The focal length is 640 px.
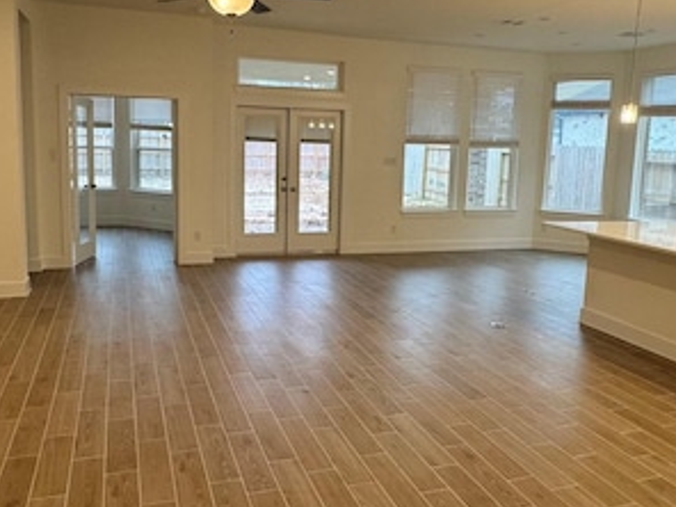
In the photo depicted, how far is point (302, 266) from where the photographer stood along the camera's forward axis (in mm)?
8132

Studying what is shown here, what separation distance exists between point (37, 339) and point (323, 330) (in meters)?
2.20

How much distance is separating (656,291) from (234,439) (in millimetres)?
3416

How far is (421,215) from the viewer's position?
948 centimetres

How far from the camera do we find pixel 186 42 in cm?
739

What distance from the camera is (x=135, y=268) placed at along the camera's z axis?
7.57 metres

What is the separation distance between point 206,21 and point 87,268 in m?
3.20

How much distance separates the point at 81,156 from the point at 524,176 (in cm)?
635

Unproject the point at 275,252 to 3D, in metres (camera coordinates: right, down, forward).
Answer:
(-0.86, -0.04, 8.81)

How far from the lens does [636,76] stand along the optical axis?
8.70m

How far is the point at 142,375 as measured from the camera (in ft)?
13.9

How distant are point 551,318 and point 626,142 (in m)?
4.28

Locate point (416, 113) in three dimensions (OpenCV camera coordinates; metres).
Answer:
(1.13, -2.04, 9.15)

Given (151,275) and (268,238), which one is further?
(268,238)

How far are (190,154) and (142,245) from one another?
6.79 ft

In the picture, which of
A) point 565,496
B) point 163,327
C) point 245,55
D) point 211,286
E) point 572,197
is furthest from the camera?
point 572,197

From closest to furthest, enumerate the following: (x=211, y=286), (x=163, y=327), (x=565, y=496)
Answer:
(x=565, y=496), (x=163, y=327), (x=211, y=286)

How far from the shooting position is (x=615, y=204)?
9143 millimetres

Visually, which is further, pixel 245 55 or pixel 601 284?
pixel 245 55

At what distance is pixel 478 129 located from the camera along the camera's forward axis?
955 centimetres

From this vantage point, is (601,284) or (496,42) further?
(496,42)

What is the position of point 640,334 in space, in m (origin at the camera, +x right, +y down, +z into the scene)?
(2.39, 0.63, 5.09)

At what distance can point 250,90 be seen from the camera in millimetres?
8173
